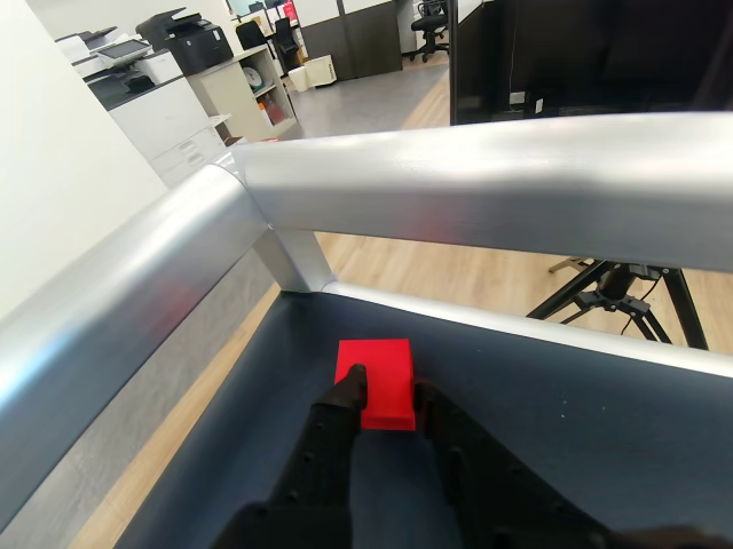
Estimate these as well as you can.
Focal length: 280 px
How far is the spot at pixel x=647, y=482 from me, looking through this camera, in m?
0.124 m.
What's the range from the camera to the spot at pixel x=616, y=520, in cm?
11.8 cm.
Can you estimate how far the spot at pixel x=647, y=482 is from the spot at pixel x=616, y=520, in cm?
2.4 cm.
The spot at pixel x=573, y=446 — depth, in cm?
13.9 cm.
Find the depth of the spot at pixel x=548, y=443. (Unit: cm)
14.2 cm.
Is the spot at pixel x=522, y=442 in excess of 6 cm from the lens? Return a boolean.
True
